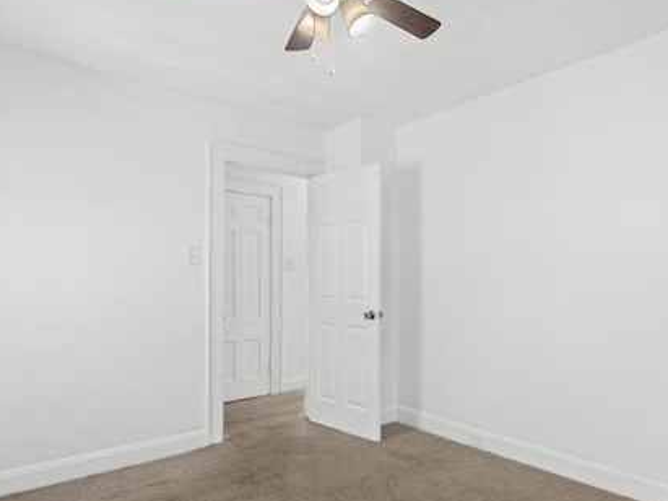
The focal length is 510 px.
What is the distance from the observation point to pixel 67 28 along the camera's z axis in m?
2.98

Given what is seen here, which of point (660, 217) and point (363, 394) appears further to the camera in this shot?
point (363, 394)

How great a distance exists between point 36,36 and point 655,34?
340 centimetres

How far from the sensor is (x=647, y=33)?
2624mm

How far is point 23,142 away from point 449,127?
2.81 meters

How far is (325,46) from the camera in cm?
301

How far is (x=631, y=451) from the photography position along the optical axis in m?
2.63

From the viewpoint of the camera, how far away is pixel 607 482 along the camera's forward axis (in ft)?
8.87

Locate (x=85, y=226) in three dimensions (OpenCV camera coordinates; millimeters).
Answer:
(-1546, -140, 3469)

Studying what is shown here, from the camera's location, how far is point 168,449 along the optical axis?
11.9ft

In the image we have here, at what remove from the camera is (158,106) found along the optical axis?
378cm

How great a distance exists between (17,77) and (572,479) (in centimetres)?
409

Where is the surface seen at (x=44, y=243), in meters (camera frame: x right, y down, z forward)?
(-1.71, -0.03, 3.33)

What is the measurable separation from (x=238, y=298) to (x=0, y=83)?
9.00 ft

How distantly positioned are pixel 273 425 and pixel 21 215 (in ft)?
7.79

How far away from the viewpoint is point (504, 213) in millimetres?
3450

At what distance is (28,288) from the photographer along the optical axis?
326 centimetres

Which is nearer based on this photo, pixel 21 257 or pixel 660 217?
pixel 660 217

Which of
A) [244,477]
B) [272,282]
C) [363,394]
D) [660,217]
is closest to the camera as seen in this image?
[660,217]

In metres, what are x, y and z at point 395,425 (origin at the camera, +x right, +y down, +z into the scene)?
(0.53, 1.47, 4.17)

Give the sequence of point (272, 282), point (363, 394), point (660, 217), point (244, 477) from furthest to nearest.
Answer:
1. point (272, 282)
2. point (363, 394)
3. point (244, 477)
4. point (660, 217)

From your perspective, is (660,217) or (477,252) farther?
(477,252)

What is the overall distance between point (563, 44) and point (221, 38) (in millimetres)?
1915
